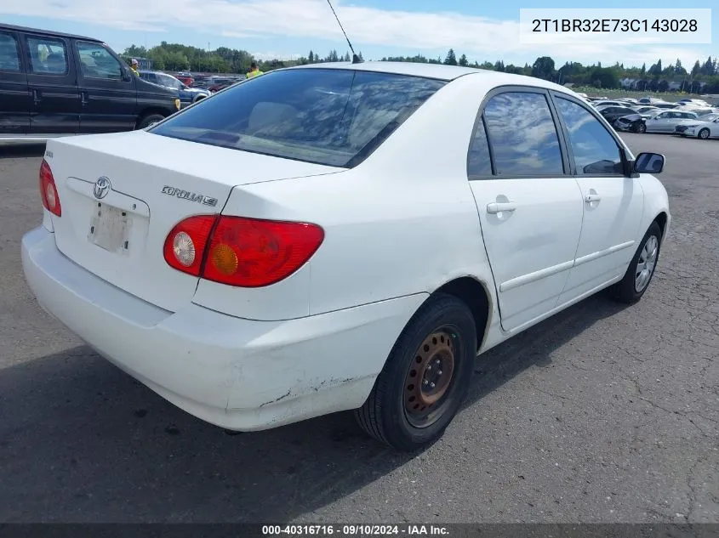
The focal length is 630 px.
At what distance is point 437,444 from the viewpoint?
2.98 m

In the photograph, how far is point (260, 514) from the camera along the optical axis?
2.41 meters

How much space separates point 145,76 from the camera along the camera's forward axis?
85.2 ft

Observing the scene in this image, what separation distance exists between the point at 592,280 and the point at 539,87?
1.31 meters

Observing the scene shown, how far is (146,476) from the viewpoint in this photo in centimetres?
257

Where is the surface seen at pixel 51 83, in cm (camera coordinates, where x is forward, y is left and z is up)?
(984, 478, 288)

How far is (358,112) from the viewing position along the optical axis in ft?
9.39

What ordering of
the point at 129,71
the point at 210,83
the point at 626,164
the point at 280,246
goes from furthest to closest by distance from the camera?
the point at 210,83 > the point at 129,71 > the point at 626,164 > the point at 280,246

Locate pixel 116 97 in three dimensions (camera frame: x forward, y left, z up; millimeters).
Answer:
(10656, 4078, 2890)

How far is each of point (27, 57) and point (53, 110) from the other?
82cm

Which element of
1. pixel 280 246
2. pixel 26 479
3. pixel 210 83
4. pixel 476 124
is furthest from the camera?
pixel 210 83

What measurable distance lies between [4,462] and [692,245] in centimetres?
723

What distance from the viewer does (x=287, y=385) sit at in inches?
84.7

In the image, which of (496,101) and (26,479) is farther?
(496,101)

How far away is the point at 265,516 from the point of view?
2406 millimetres

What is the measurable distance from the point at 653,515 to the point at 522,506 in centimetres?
53

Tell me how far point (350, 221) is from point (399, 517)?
116 cm

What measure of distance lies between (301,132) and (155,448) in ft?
5.01

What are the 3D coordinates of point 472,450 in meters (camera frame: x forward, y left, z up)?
(2.94, -0.53, -0.84)

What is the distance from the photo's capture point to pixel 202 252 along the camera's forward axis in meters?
2.14

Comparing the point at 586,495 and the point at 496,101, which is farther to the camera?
the point at 496,101

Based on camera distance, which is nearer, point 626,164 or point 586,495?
point 586,495

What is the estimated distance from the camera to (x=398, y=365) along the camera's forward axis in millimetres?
2545
